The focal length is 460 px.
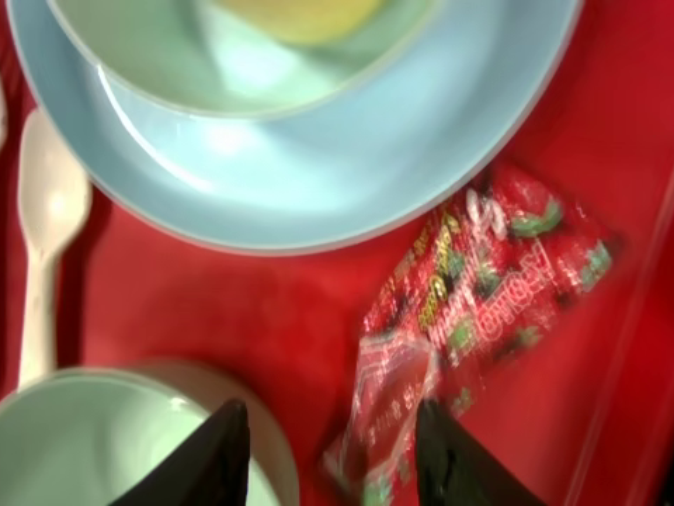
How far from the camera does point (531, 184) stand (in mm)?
152

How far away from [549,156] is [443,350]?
74 millimetres

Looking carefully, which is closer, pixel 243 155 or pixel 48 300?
pixel 243 155

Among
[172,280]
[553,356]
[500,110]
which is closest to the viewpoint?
[500,110]

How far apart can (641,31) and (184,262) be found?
174mm

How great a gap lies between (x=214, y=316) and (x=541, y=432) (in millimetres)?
127

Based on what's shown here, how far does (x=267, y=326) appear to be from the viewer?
6.88 inches

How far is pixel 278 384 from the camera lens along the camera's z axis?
17.7 centimetres

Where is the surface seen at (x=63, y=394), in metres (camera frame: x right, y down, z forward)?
(-0.091, 0.047, 0.150)

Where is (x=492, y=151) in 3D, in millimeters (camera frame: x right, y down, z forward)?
(46, -30, 134)

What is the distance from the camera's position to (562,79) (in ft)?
0.482

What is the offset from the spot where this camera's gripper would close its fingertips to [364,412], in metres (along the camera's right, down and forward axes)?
(0.011, 0.023, 0.070)

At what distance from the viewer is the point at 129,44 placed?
5.07 inches

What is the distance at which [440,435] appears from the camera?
7.5 cm

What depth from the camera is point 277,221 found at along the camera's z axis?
15.6 centimetres

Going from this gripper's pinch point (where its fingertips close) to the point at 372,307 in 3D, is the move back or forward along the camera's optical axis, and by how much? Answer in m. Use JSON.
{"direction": "forward", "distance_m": 0.071}

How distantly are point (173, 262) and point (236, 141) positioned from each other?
5.5cm

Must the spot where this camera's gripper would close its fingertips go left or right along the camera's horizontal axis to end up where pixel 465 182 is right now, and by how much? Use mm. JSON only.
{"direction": "right", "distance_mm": 40}

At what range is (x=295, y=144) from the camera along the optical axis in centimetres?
15.6

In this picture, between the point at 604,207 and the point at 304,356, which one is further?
the point at 304,356

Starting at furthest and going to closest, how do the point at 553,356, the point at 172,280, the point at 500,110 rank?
the point at 172,280 > the point at 553,356 > the point at 500,110

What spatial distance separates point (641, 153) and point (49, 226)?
0.214m

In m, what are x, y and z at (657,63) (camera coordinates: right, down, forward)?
(0.100, -0.059, 0.141)

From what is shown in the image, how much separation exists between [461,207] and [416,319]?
0.041 metres

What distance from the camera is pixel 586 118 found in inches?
5.78

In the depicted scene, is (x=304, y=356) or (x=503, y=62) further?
(x=304, y=356)

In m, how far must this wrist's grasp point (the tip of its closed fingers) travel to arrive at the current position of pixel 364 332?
0.073
